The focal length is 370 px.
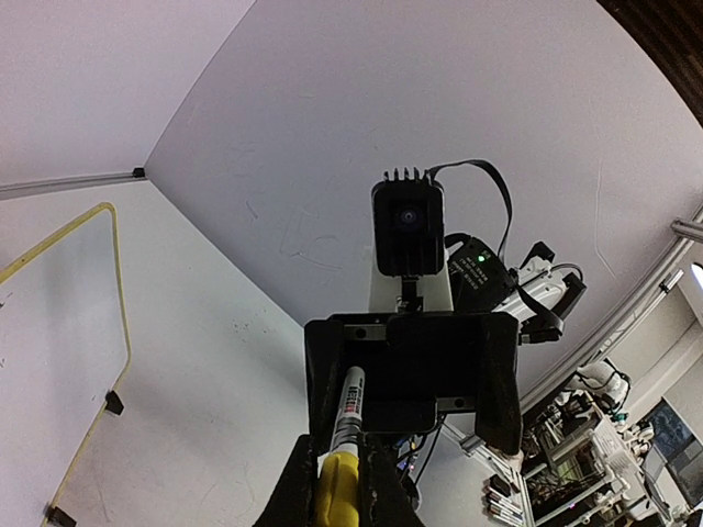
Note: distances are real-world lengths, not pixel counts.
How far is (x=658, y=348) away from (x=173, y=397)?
5.261 m

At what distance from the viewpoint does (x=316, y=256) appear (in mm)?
797

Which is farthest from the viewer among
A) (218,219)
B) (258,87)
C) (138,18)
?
(218,219)

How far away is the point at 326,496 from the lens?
0.211ft

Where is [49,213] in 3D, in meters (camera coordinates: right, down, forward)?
(-0.489, -0.073, 0.492)

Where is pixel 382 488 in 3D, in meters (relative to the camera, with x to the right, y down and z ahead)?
(0.008, 0.047, 0.066)

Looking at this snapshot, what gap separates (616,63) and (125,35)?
37.27 inches

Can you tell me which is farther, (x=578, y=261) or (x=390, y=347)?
(x=578, y=261)

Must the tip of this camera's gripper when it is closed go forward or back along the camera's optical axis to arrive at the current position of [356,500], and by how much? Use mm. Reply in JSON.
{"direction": "back", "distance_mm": 30}

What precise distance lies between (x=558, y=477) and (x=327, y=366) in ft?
9.796

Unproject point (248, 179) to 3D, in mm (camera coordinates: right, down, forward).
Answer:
(-206, -171, 796)

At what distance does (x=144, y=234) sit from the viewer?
0.646 metres

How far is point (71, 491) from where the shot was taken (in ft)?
0.818

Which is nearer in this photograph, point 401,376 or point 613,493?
point 401,376

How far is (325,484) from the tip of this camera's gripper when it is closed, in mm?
26

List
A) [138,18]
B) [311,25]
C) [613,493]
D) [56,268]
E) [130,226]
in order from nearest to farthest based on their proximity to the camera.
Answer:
[56,268] < [138,18] < [130,226] < [311,25] < [613,493]

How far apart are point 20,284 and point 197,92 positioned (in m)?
0.729

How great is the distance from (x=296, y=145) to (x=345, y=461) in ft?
2.437

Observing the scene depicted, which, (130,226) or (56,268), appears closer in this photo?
(56,268)

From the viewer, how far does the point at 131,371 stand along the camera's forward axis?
41.7 centimetres

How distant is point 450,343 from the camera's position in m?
0.193

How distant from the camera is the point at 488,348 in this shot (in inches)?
6.45

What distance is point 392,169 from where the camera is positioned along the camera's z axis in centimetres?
72.3

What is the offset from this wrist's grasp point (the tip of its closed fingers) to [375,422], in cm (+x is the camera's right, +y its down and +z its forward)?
(1.8, 3.9, 9.9)

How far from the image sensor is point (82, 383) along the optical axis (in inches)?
11.33

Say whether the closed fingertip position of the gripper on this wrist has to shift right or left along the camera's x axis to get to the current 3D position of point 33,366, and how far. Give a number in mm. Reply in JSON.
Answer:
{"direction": "left", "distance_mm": 234}

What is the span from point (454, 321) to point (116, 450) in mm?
379
